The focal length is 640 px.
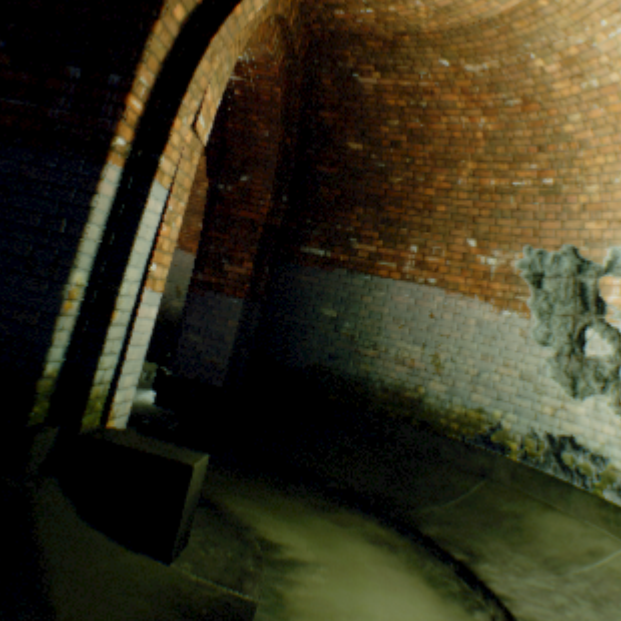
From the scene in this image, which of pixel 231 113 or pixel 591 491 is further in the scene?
pixel 231 113

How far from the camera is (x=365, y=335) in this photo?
8.32 metres

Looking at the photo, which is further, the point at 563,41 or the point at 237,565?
the point at 563,41

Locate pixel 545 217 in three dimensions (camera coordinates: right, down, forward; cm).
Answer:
(259, -107, 701)

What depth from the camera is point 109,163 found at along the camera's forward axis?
12.3 ft

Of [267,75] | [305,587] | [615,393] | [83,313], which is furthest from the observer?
[267,75]

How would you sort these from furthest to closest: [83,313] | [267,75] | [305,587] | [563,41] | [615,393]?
[267,75] → [615,393] → [563,41] → [305,587] → [83,313]

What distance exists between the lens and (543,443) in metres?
6.83

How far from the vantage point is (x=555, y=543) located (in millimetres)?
5865

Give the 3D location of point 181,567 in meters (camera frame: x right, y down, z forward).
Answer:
(-0.73, 1.40, 3.88)

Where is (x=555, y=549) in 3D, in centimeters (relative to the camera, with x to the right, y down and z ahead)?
(204, 193, 577)

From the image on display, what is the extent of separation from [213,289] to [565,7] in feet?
16.5

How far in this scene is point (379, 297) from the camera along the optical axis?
8.27 m

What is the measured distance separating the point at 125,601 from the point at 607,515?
4.35 m

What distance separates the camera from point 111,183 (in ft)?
12.6

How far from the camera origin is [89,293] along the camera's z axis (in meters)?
3.97

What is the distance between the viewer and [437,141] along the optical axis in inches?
298

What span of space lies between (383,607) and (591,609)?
1.52 meters

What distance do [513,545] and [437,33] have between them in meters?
4.89

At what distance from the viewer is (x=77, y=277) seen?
3806mm

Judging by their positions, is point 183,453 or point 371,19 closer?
point 183,453

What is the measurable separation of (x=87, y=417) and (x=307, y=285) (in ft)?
15.9

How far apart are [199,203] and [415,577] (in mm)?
10178
